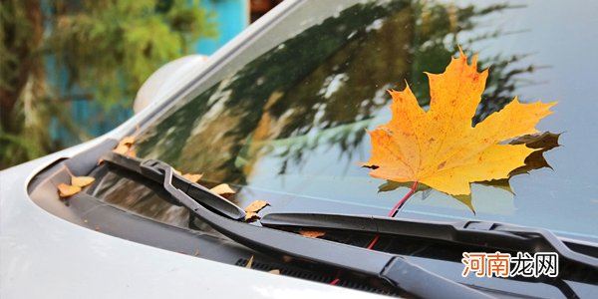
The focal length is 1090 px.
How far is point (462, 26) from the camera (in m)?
1.095
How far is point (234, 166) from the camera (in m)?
1.103
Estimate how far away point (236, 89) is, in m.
1.234
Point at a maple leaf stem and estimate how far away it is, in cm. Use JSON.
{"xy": [403, 200], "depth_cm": 93.7}
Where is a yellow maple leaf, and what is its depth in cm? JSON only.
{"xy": [451, 134], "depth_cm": 95.1}
